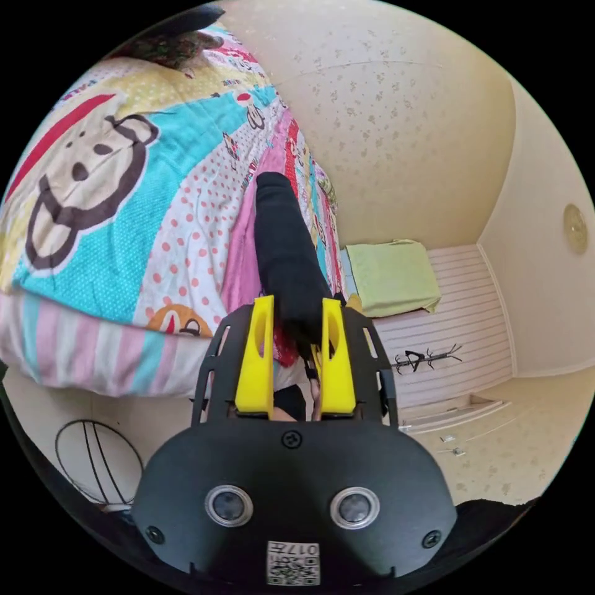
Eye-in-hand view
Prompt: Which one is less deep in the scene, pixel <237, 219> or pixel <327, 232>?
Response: pixel <237, 219>

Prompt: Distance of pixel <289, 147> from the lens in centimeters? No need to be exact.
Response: 83 centimeters

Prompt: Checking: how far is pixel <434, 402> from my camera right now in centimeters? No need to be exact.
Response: 194 centimeters

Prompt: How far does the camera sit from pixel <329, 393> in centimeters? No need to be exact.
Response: 7 centimeters

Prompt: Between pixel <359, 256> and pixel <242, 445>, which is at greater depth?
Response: pixel <359, 256>

